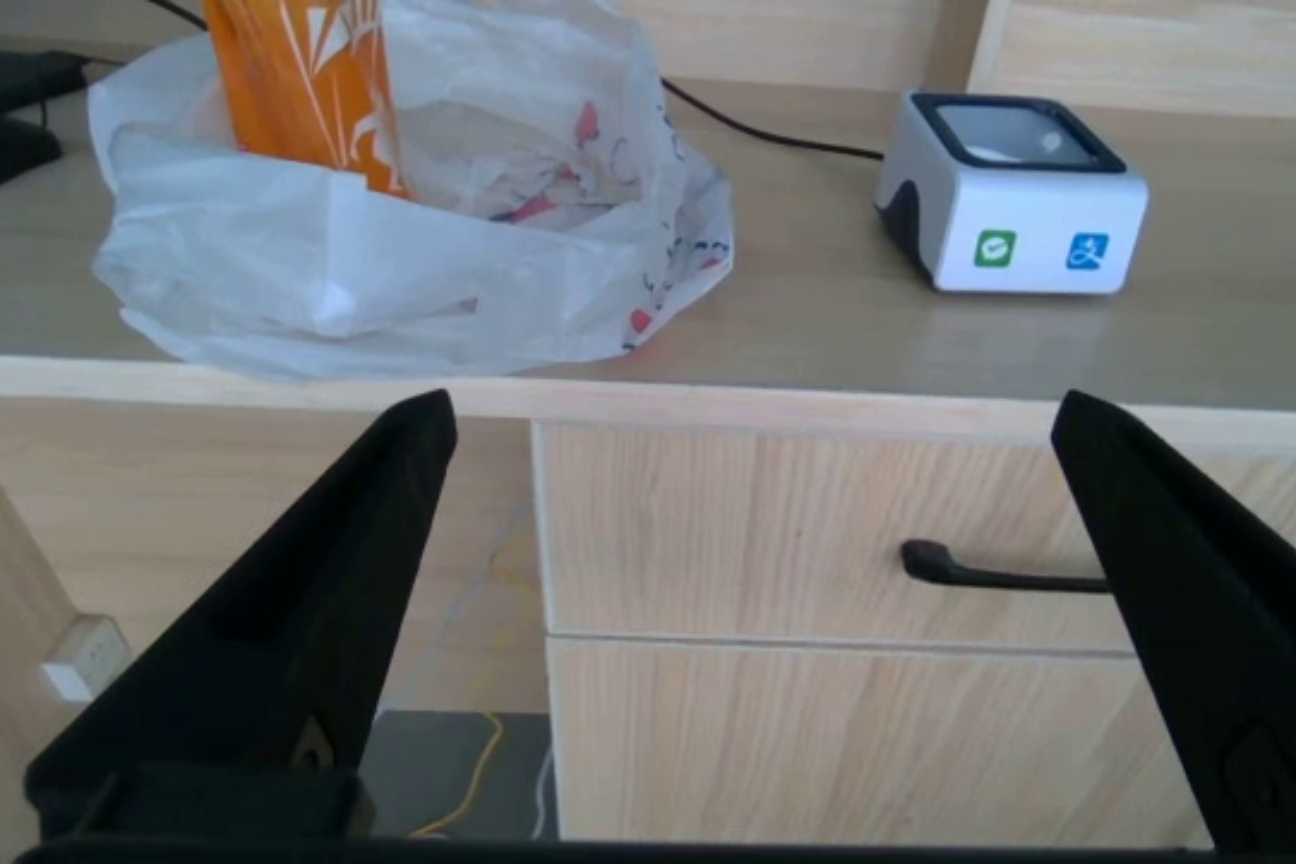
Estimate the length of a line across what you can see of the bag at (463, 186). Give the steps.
Actual size ≈ 23.3 cm
Edge pixels: (116, 197), (723, 178)
Size in the image = √((723 − 116)² + (197 − 178)²) = 607 px
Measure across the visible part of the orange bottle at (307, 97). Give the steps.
Actual size ≈ 5.6 cm
Edge pixels: (232, 108), (386, 87)
Size in the image = √((386 − 232)² + (108 − 87)²) = 155 px
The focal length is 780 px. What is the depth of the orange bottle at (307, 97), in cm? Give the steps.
Depth = focal length × actual size ÷ size in the image = 780 × 5.6 ÷ 155 = 28.2 cm
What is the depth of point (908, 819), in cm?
50.0
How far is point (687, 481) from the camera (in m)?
0.321
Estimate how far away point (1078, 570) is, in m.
0.350
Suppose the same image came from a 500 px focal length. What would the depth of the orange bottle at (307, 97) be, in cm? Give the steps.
Depth = focal length × actual size ÷ size in the image = 500 × 5.6 ÷ 155 = 18.1 cm
